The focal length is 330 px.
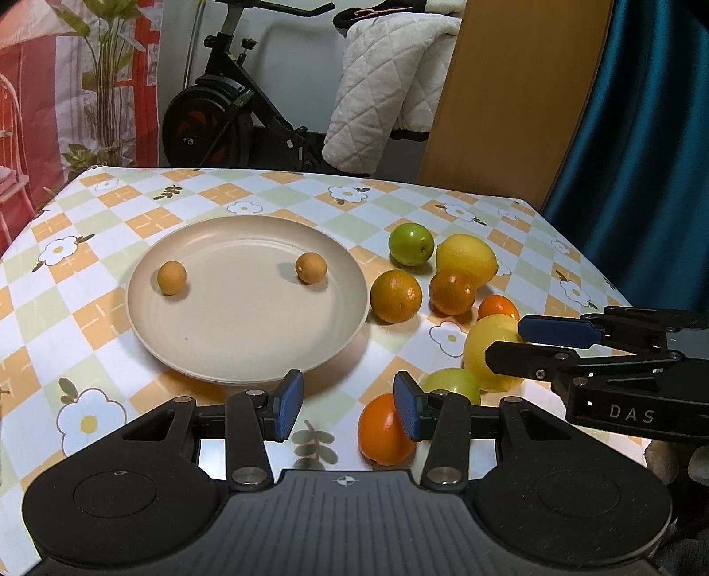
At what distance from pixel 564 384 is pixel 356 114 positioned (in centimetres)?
84.9

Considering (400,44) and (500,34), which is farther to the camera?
(400,44)

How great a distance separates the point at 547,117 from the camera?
0.567 m

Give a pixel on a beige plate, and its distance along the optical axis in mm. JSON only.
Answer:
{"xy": [177, 350], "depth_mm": 213}

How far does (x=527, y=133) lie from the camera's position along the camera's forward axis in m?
0.608

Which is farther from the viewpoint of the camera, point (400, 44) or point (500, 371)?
point (400, 44)

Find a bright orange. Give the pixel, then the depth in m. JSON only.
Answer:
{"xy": [383, 432], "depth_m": 0.177}

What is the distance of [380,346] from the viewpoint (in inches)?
10.67

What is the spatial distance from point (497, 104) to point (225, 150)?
104.1cm

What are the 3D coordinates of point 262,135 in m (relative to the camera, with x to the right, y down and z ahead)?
(-0.362, -0.622, 1.145)

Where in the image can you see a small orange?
[499,307]

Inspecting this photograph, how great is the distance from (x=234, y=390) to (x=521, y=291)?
0.348m

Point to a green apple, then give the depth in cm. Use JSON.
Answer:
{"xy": [411, 243], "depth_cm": 33.5}

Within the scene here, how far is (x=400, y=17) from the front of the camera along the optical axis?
0.676m

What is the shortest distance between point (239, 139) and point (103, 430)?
1239mm

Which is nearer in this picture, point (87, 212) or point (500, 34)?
point (87, 212)

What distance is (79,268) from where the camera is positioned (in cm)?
25.5

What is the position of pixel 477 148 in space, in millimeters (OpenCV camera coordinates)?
(282, -336, 670)

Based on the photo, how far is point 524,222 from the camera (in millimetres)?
573

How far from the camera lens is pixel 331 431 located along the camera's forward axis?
20.5cm

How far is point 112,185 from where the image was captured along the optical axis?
39.3 cm
